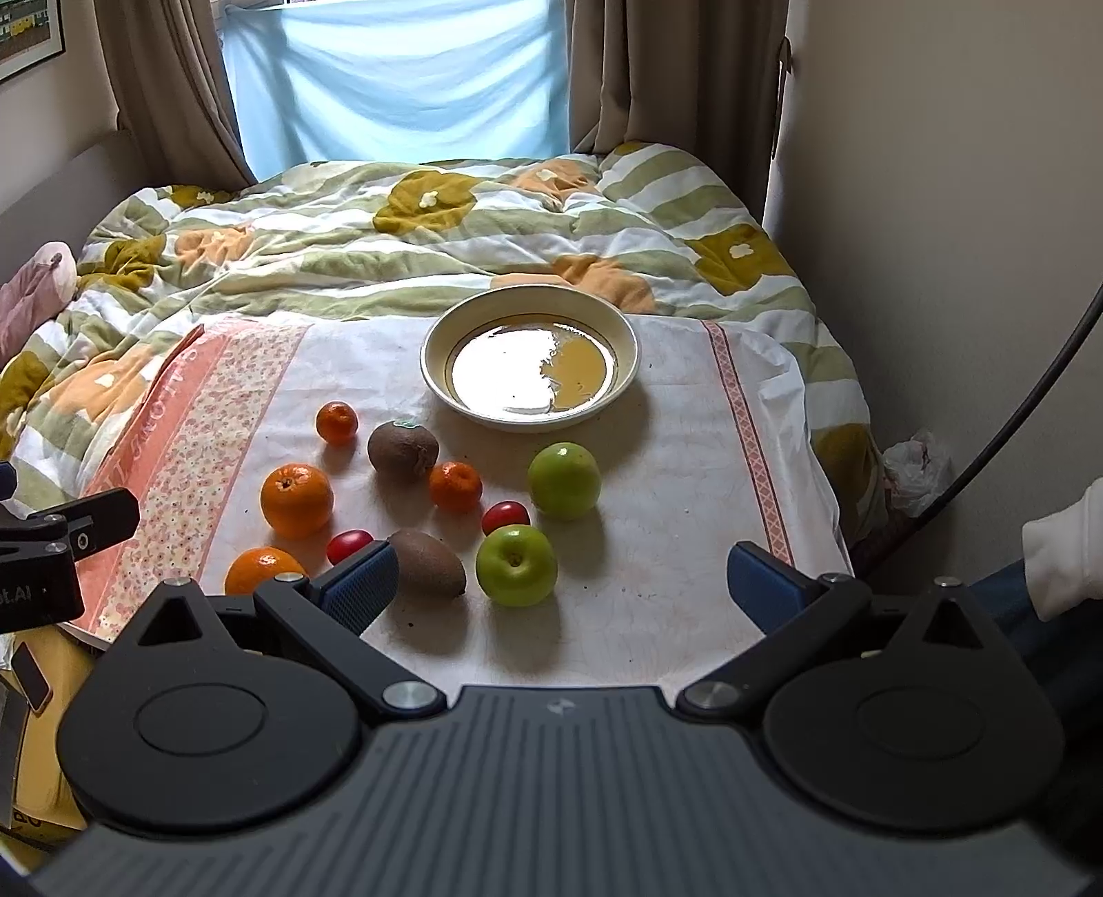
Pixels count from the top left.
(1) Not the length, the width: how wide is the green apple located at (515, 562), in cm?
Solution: Approx. 5.1 cm.
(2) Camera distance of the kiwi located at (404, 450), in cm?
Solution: Approx. 37.8 cm.
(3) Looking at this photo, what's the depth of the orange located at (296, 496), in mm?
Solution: Approx. 344 mm.
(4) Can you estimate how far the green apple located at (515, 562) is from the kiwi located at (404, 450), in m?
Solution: Approx. 0.128 m.
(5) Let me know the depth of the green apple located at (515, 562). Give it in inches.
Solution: Approx. 12.5 in.
